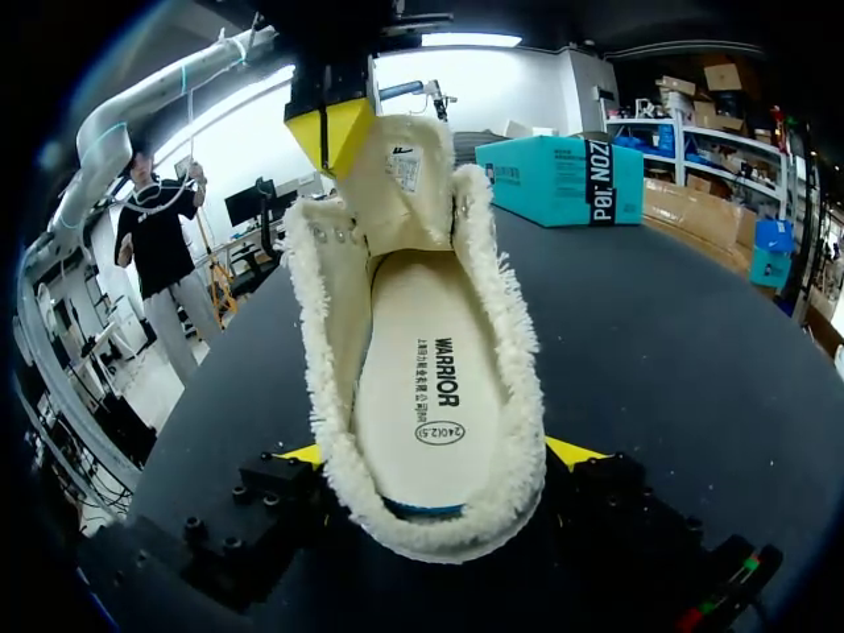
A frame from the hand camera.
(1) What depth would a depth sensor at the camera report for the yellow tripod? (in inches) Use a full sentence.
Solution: The yellow tripod has a depth from the camera of 84.5 inches.
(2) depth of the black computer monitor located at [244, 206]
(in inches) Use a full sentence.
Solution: The black computer monitor located at [244, 206] sits 89.3 inches from the camera.
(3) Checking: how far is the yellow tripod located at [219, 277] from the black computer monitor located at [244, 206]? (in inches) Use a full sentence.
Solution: Measured in 3D, the distance from the yellow tripod located at [219, 277] to the black computer monitor located at [244, 206] is 33.7 inches.
